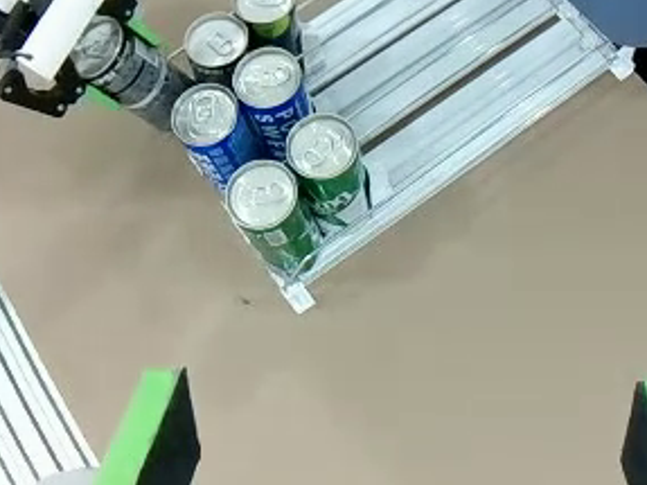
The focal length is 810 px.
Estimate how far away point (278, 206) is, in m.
0.56
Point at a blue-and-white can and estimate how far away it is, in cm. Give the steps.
Pixel: (210, 125)
Endpoints: (187, 150), (243, 116)
Apparent size = sqrt((243 - 187)^2 + (150 - 116)^2) = 66 px
Real size ≈ 4.8 cm
Distance = focal length * real size / apparent size = 810 * 4.8 / 66 = 58.9 cm
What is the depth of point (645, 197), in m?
0.69
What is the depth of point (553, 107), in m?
0.72
